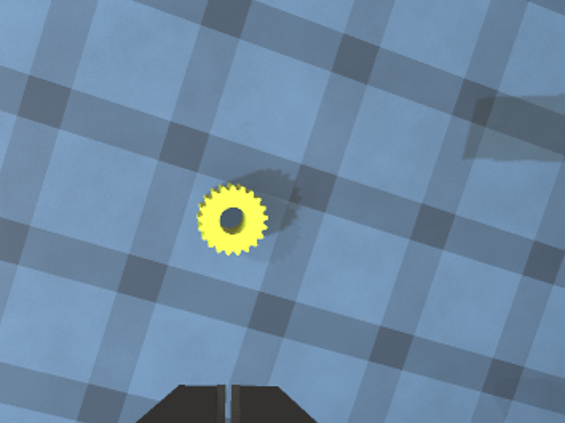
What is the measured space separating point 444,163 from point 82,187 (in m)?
0.162

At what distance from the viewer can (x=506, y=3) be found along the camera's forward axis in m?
0.220

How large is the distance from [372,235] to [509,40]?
10.9 cm

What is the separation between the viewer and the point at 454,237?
23.1 cm

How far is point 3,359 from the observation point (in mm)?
196

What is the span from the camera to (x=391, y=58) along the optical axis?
0.699ft

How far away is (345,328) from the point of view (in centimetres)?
22.6

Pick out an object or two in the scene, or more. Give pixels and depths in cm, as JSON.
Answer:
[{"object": "gear", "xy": [238, 232], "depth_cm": 19.5}]

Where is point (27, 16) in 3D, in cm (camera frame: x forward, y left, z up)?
(18.0, 10.3, 7.9)

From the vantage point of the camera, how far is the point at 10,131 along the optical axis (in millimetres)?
184

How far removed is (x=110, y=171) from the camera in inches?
7.67

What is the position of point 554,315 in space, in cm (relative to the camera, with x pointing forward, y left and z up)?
(24.7, -13.1, -5.0)

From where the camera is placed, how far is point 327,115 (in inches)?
8.29
